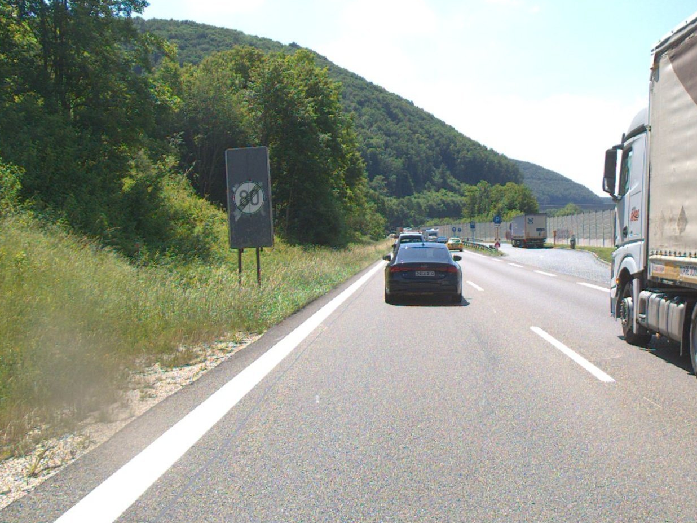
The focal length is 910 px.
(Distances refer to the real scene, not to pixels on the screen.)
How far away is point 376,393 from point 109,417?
2555 mm

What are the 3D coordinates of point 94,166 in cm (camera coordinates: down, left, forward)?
(-257, 719, 2640)

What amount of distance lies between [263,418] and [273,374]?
8.19ft

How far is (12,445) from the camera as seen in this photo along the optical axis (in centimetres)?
712

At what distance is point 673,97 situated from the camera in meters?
11.2

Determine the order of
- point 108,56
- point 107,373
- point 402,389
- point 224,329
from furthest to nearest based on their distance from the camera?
point 108,56 → point 224,329 → point 107,373 → point 402,389

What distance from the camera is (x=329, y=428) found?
24.5 feet

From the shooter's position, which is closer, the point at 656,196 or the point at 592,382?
the point at 592,382

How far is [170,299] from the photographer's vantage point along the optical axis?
19.7 m

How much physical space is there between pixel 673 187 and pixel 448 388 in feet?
13.7

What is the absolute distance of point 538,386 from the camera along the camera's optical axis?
376 inches

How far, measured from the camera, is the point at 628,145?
14.0m

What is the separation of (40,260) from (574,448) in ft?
42.0

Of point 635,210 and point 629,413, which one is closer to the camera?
point 629,413

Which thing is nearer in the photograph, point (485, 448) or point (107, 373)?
point (485, 448)

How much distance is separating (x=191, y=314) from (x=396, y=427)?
973cm

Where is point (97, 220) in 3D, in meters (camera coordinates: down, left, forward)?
(-0.98, 6.23, 23.24)

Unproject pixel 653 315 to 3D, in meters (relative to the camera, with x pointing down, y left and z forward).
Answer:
(0.71, -4.19, 12.29)

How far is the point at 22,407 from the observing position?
8.97m

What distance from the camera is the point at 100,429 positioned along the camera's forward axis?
774 cm

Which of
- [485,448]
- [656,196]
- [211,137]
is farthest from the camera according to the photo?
[211,137]

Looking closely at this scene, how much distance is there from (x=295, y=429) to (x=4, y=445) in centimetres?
219

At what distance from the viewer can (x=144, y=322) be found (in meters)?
16.0
